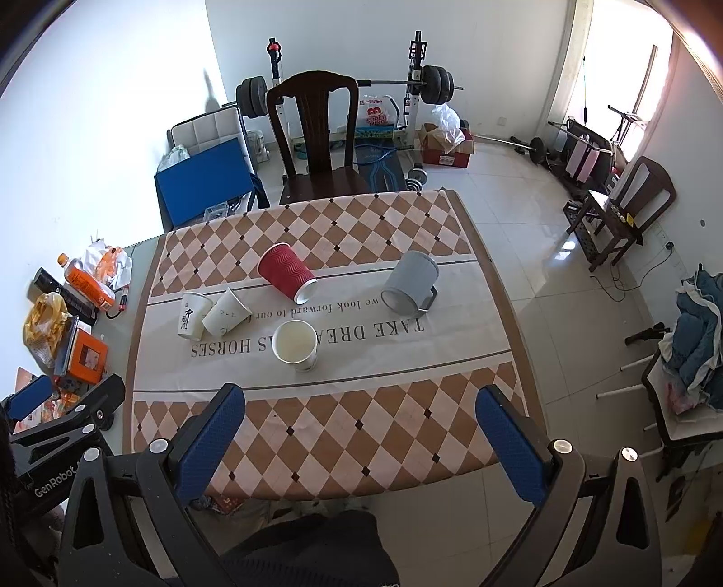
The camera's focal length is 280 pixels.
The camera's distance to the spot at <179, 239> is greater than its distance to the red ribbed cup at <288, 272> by 0.160 m.
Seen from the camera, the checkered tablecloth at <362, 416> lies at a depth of 0.472 m.
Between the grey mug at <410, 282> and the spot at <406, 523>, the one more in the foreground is the grey mug at <410, 282>.
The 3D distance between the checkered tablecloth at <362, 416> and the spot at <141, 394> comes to 0.511 m.
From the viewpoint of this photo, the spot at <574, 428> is 1.028 m away.
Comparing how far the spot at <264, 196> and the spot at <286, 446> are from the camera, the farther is the spot at <264, 196>.
